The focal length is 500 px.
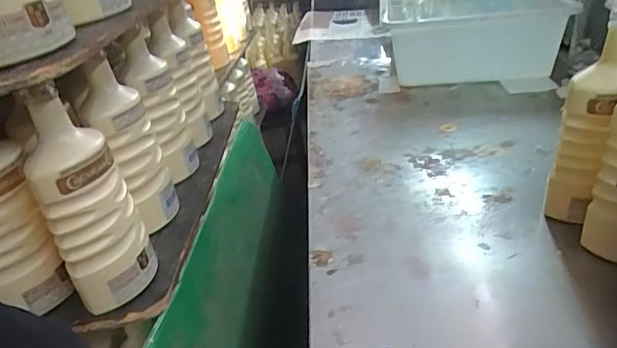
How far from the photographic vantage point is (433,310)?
50.0 centimetres

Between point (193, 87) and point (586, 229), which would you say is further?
point (193, 87)

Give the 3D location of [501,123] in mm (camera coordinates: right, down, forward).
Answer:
(317, -83, 817)

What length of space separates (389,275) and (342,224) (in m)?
0.10

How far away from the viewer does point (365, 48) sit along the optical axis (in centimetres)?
113.2

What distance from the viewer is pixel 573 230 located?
58.0 centimetres

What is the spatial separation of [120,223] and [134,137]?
0.12m

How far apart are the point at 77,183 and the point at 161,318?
16.8cm

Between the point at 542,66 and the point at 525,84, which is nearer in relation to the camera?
the point at 525,84

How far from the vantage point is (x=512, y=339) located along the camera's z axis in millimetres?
462

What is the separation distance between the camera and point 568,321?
1.543 ft

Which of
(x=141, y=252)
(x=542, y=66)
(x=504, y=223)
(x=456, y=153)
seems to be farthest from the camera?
(x=542, y=66)

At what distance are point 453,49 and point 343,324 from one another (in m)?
0.64

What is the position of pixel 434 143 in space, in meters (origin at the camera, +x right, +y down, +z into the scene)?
(0.197, -0.047, 0.781)

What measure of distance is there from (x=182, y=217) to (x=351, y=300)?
10.80 inches

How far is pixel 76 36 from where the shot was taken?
0.44 meters

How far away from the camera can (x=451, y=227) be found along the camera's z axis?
617 mm

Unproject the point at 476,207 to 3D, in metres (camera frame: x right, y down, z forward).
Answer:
(0.218, 0.044, 0.645)

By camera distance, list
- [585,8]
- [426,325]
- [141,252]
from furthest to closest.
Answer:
[585,8] → [141,252] → [426,325]

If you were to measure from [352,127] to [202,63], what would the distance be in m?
0.27

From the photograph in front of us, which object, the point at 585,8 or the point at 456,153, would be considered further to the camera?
the point at 585,8

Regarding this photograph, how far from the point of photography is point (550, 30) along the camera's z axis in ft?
3.17

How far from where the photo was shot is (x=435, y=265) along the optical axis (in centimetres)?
56.6
